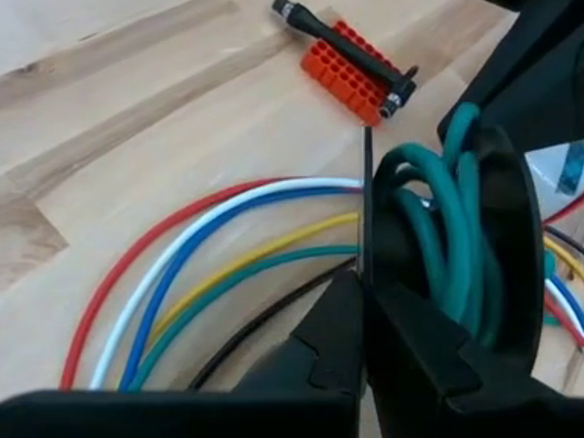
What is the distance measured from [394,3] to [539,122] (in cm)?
28.9

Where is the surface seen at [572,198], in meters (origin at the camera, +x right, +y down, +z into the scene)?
(0.151, -0.011, 0.258)

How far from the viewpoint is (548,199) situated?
0.260 m

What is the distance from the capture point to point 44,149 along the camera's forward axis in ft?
0.756

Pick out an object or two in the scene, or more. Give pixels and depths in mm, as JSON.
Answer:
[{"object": "green windings", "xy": [461, 242], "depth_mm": 105}]

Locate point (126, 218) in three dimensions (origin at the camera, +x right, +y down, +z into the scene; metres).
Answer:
(-0.077, 0.000, 0.233)

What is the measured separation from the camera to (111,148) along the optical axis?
0.799 ft

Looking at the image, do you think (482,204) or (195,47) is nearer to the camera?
(482,204)

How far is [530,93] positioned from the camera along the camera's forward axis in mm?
133

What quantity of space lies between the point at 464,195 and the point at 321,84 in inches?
8.75

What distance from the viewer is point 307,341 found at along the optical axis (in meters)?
0.070

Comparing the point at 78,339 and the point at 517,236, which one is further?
the point at 78,339

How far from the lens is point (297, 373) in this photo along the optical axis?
6.2 cm

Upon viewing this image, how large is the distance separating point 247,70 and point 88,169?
114 mm

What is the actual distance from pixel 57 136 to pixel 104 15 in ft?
0.271

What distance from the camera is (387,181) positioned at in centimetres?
12.7

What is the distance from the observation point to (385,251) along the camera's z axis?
0.114 metres
